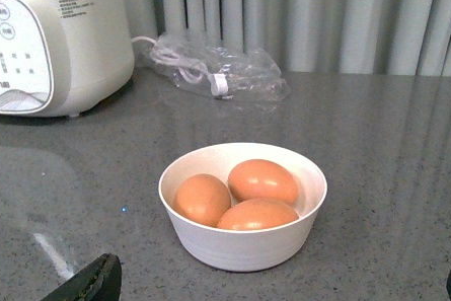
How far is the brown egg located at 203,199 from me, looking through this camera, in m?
around 0.282m
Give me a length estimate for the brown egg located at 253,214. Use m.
around 0.048m
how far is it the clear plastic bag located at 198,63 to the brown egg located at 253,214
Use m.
around 0.421m
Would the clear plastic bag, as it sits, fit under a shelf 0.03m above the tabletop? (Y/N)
N
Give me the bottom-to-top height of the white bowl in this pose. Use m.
around 0.046m
